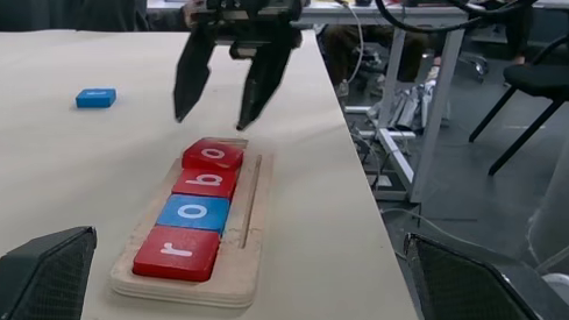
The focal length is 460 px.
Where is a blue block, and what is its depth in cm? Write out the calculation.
Location: (185, 211)
Opposite edges: (165, 208), (227, 216)
Size in the image = sqrt((227 - 165)^2 + (216 - 208)^2) = 63 px
Actual size: about 3.0 cm
Distance = focal length * actual size / size in the image = 460 * 3.0 / 63 = 21.9 cm
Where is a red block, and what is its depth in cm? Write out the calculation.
Location: (175, 254)
Opposite edges: (139, 249), (216, 258)
Size in the image = sqrt((216 - 139)^2 + (258 - 249)^2) = 78 px
Actual size: about 3.2 cm
Distance = focal length * actual size / size in the image = 460 * 3.2 / 78 = 18.9 cm
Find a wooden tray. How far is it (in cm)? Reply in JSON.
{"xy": [232, 286], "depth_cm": 17.6}
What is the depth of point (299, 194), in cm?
25.7
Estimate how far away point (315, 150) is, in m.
0.30
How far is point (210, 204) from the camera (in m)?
0.22
